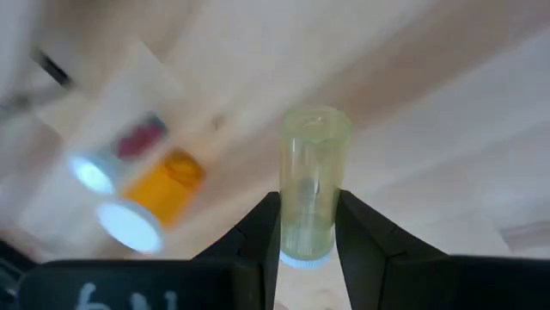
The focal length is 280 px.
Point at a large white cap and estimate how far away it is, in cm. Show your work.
Pixel: (129, 222)
Endpoints: (101, 204), (162, 245)
Apparent span = √((162 - 101)² + (245 - 204)²) = 73 px
Real span ≈ 4.7 cm
Distance from the camera = focal length · real span / apparent span = 280 · 4.7 / 73 = 18.0 cm
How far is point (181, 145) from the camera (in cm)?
22.3
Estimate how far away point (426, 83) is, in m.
0.140
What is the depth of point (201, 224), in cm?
28.4
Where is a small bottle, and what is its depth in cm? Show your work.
Pixel: (318, 125)
Endpoints: (307, 267), (318, 107)
Apparent span = √((318 - 307)² + (267 - 107)²) = 160 px
Real span ≈ 6.3 cm
Distance from the camera = focal length · real span / apparent span = 280 · 6.3 / 160 = 11.0 cm
